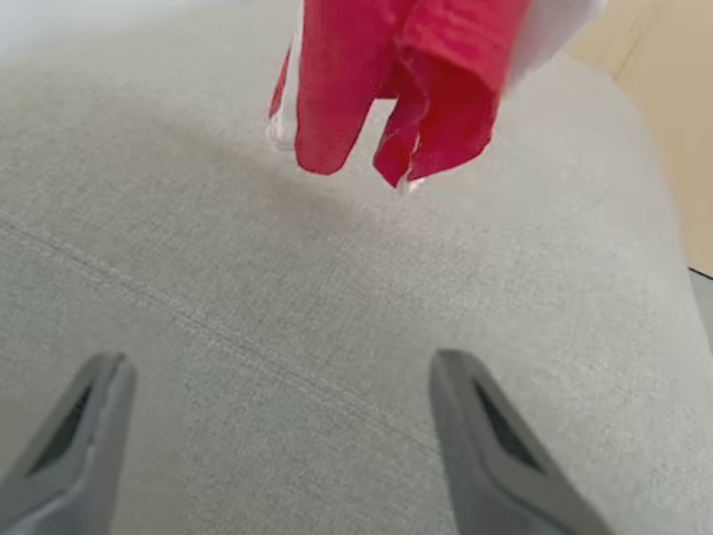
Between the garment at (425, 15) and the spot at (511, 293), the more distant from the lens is the spot at (511, 293).
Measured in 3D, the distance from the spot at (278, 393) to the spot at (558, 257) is two hundred nineteen millimetres.
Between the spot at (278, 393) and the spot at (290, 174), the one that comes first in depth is the spot at (278, 393).
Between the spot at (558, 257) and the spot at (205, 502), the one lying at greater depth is the spot at (558, 257).
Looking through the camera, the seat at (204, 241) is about three hundred seventy-three millimetres away.
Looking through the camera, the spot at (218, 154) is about four hundred thirty millimetres away.
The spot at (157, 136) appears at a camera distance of four hundred twenty-two millimetres.
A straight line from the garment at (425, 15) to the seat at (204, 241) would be one hundred fifty-nine millimetres long.
